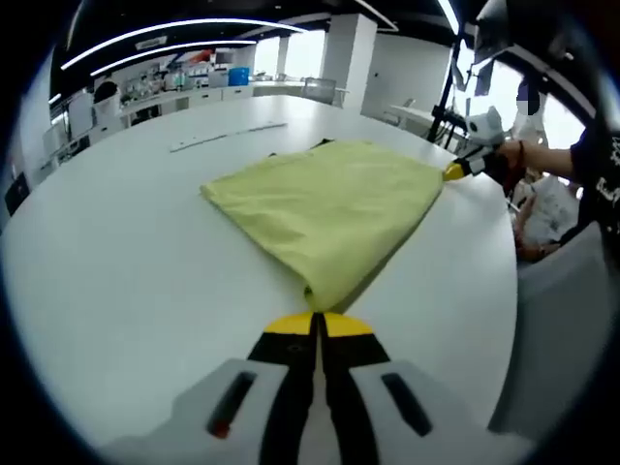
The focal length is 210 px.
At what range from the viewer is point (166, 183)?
224 millimetres

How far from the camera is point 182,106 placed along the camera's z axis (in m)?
1.70

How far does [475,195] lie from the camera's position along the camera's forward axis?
1.122ft

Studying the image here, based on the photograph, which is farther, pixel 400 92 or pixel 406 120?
pixel 400 92

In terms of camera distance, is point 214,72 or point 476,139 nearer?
point 476,139

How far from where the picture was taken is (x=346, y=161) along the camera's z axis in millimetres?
319

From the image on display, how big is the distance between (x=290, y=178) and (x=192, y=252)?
15.1 centimetres

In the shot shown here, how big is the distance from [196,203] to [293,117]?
18.01 inches

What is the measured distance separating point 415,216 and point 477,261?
101 mm

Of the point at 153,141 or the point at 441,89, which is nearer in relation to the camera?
the point at 153,141

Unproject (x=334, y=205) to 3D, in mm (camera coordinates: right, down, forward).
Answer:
(20, -23, 222)

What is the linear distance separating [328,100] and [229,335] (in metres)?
2.98

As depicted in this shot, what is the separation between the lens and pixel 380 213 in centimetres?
21.8

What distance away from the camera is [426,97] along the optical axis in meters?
3.52

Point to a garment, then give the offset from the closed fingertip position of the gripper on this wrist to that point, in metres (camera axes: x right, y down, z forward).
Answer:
[329,208], offset (0.017, -0.070, 0.092)

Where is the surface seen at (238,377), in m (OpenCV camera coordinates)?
(-0.026, 0.050, 0.051)

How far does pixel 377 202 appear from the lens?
0.24m

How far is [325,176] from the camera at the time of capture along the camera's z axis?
10.63 inches
